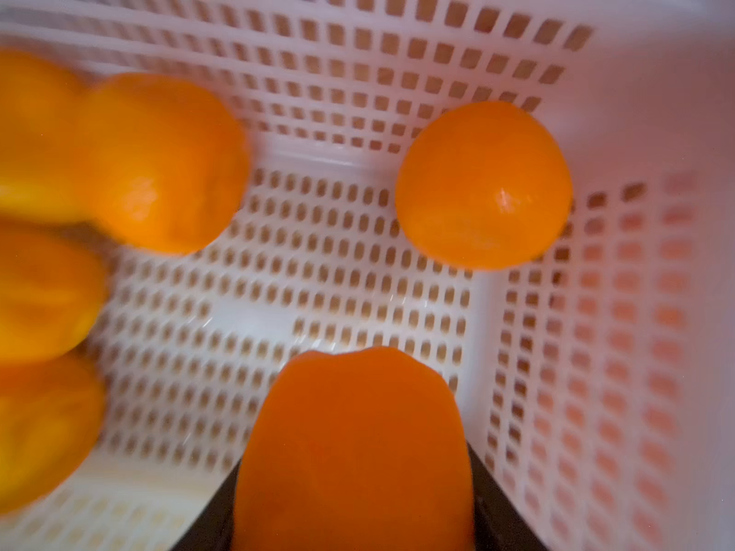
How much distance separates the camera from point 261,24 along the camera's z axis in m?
0.115

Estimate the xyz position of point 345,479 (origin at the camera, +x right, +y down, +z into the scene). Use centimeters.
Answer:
(-0.4, 3.8, 6.2)

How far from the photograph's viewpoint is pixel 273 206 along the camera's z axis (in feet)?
0.632

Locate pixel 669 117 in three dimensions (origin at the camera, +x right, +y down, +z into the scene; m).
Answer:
(0.098, -0.048, 0.103)

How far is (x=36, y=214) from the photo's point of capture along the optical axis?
5.38 inches

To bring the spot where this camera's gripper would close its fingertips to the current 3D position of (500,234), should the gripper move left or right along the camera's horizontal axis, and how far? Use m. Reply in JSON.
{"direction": "right", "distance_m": 0.054}

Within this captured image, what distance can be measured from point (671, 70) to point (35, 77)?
9.72 inches

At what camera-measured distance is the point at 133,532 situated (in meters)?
0.156

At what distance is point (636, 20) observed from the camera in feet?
0.315

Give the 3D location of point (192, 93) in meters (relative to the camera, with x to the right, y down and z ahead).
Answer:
(-0.077, -0.074, 0.131)

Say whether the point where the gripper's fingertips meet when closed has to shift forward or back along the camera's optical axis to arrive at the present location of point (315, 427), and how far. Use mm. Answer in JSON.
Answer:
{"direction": "back", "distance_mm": 29}

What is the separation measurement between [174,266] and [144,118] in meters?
0.092

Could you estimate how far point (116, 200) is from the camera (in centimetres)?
12.2

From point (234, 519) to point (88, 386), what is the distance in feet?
0.528

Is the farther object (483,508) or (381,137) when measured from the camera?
(381,137)

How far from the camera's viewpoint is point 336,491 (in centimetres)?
6.1

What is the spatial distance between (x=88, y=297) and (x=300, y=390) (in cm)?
15.2

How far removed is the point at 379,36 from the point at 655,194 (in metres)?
0.110

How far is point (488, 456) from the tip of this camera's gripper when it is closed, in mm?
115

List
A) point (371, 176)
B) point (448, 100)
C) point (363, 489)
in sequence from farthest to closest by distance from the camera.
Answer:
1. point (371, 176)
2. point (448, 100)
3. point (363, 489)

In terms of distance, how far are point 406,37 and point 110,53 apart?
0.443 feet

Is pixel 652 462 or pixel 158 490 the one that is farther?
pixel 158 490

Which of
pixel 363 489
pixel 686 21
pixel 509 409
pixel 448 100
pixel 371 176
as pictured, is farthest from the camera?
pixel 371 176

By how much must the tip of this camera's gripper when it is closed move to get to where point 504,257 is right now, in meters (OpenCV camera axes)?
(0.058, -0.056, 0.033)

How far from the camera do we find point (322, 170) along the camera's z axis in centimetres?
19.0

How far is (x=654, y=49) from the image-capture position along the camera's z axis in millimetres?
99
